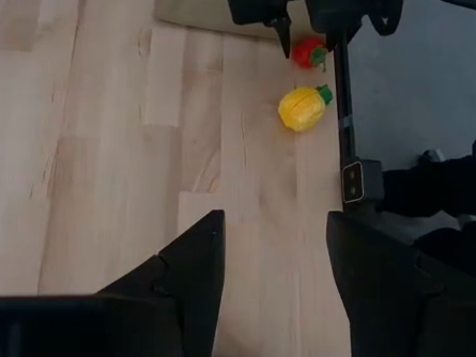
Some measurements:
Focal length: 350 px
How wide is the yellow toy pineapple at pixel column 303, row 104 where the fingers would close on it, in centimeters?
4.5 centimeters.
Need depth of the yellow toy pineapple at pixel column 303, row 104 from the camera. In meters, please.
0.400 meters.
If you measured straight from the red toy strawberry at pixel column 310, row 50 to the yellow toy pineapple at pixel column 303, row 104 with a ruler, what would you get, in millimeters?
85 millimeters.
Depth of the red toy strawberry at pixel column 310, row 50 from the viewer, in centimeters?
43.7 centimeters.
